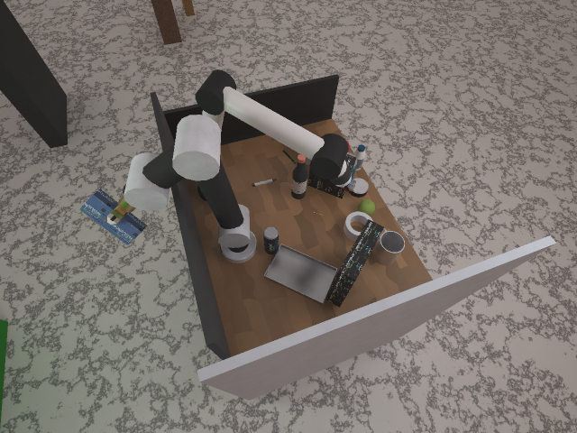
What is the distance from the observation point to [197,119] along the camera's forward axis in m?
0.747

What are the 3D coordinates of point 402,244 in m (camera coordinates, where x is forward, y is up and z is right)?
(1.156, -0.102, 0.411)

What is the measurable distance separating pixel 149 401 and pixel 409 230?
168.3 cm

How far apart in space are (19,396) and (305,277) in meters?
1.474

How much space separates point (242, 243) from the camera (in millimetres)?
1088

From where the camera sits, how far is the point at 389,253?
1.133 meters

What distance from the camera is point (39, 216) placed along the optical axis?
6.491 ft

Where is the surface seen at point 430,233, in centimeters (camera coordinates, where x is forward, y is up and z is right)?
(199.6, -10.4, 88.4)

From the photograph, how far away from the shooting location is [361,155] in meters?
1.373

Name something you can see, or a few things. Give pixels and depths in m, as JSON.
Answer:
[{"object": "bottle", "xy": [299, 179], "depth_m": 1.243}, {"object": "can", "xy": [270, 240], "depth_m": 1.119}, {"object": "box", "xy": [104, 208], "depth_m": 0.958}]

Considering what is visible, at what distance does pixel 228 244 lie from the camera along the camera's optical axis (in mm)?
1091

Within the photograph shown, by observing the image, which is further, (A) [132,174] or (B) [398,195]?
(B) [398,195]

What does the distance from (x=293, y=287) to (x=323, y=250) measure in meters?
0.190

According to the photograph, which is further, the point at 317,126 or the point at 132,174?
the point at 317,126

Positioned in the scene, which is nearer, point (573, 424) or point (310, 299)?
point (310, 299)

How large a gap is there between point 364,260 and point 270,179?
2.048 feet

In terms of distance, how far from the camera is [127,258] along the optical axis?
6.079 feet

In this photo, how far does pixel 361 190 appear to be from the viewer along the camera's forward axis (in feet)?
4.432
